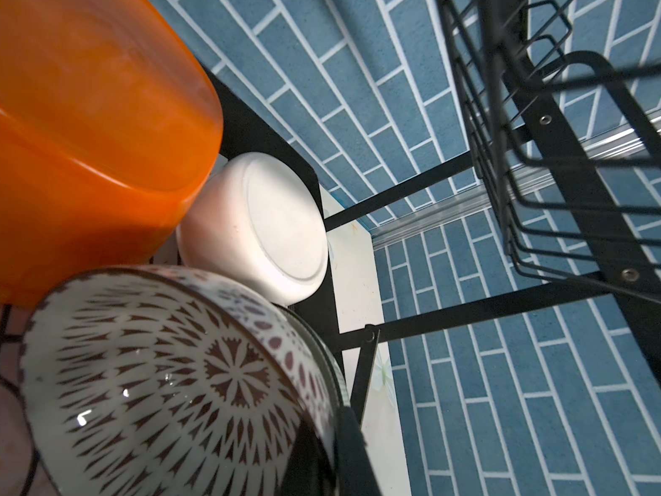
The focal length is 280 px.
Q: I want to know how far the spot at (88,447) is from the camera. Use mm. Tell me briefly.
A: Somewhere near 100 millimeters.
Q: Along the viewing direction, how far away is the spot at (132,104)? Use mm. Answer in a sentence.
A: The spot at (132,104) sits about 95 millimeters away.
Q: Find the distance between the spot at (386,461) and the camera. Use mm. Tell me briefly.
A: About 372 millimeters.
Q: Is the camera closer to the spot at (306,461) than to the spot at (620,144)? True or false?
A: True.
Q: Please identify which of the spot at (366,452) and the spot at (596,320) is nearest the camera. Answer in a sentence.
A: The spot at (366,452) is closest.
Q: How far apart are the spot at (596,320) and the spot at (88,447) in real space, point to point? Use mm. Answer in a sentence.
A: I'd say 563 millimeters.
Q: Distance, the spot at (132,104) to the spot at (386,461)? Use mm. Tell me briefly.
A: approx 440 millimeters
